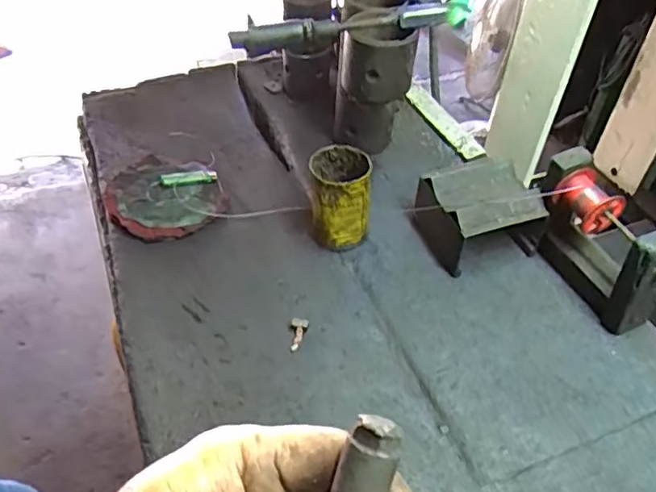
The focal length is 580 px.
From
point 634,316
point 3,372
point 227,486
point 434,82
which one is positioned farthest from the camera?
point 3,372

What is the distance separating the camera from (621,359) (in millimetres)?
652

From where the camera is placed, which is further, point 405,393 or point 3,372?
point 3,372

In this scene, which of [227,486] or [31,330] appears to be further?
[31,330]

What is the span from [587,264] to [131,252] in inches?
22.42

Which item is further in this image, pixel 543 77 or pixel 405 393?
pixel 543 77

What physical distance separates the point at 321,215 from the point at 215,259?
151 millimetres

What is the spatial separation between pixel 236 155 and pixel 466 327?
0.46 m

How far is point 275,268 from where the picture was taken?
0.73m

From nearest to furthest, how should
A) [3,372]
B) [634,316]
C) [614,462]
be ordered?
1. [614,462]
2. [634,316]
3. [3,372]

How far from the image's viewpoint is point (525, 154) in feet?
3.33

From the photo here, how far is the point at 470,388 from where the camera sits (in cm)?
62.2

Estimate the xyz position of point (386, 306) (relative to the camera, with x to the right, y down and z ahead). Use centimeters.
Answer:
(7.1, 7.4, 70.6)

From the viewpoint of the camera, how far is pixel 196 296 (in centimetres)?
69.9

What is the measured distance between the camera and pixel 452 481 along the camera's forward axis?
0.56 m

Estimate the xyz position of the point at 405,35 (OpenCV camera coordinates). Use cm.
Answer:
(9.2, -25.2, 69.5)

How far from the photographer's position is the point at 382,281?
734 millimetres

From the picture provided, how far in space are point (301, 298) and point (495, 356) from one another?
0.757 feet

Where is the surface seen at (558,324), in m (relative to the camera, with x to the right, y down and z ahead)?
(0.269, 0.092, 0.684)

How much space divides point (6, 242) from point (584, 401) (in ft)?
6.11

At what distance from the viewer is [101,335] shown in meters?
1.65

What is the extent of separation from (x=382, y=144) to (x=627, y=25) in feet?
4.91

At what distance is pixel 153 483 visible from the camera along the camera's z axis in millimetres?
193
